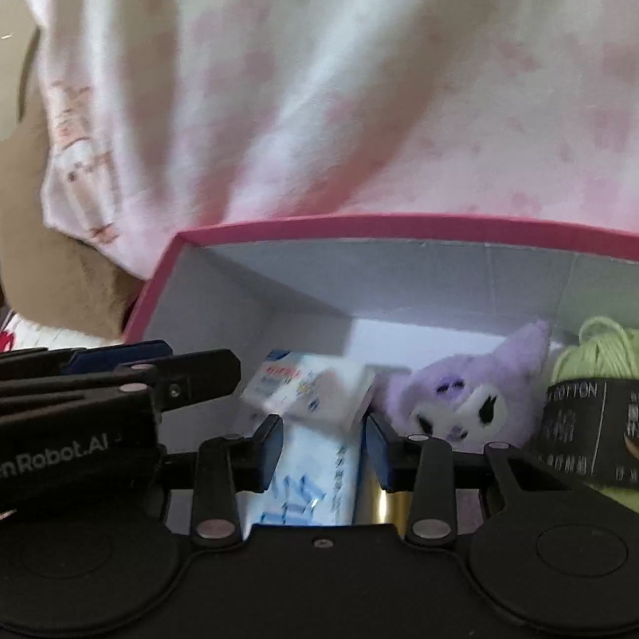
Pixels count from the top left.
The crinkly white tissue pack at x=312, y=389 is roughly forty millimetres across.
The fuzzy purple plush toy at x=465, y=398 sits one hundred fifty-seven millimetres from the camera.
Relative to the camera, the crinkly white tissue pack at x=312, y=389 sits at a depth of two hundred ten millimetres.
